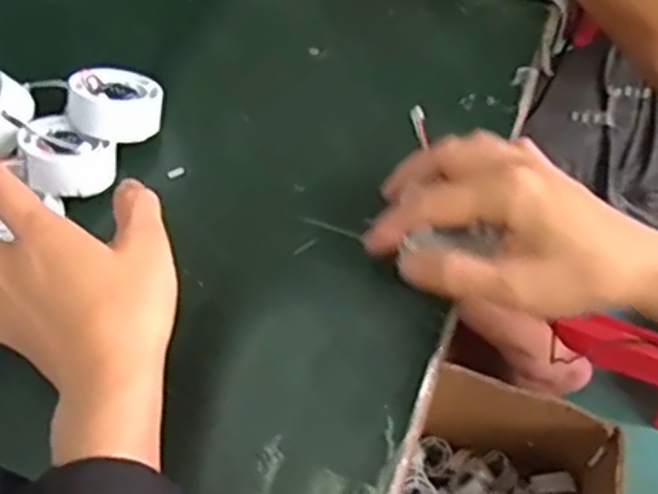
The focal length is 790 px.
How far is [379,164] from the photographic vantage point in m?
0.465

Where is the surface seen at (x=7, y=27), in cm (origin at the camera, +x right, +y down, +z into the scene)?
(-22.8, -15.6, 54.7)

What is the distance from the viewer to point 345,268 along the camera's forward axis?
0.427 meters

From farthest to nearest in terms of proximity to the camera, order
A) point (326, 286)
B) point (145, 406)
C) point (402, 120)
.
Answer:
point (402, 120) → point (326, 286) → point (145, 406)

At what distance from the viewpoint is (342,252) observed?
1.420 feet

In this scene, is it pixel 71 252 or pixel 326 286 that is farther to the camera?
pixel 326 286

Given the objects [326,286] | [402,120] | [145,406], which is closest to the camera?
[145,406]

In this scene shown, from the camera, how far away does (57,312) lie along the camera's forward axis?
32.1 centimetres

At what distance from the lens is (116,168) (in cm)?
45.5

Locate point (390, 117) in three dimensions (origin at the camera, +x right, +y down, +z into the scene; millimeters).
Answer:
(37, -79, 486)

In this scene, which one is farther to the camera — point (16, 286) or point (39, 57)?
point (39, 57)

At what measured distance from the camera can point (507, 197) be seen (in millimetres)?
370

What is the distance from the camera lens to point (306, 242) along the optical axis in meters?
0.439

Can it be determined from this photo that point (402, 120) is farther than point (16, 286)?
Yes

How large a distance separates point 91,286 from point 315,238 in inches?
6.03

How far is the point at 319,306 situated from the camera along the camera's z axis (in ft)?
1.374

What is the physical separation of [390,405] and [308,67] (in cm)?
23.4

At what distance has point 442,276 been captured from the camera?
1.225ft

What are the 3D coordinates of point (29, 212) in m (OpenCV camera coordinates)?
(-0.133, -0.015, 0.342)

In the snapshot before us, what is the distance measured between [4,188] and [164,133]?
0.147 meters

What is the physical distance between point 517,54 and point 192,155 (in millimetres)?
216

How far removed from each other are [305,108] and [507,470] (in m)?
0.696

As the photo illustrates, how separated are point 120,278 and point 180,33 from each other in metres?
0.261
